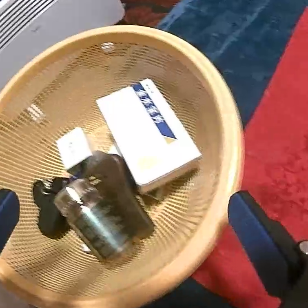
Query: How much distance separates the camera from the white panel heater at (35, 21)?
[a] 1503 millimeters
[b] 850 millimeters
[c] 272 millimeters
[d] 481 millimeters
Result: b
Query: Hey, how wide's the small white box at (75, 145)?
[a] 121 millimeters
[b] 40 millimeters
[c] 23 millimeters
[d] 70 millimeters
Result: b
Query: what is distance between the small white box at (75, 145) and the white panel heater at (35, 21)
[a] 162 millimeters
[b] 76 millimeters
[c] 348 millimeters
[d] 744 millimeters
Result: d
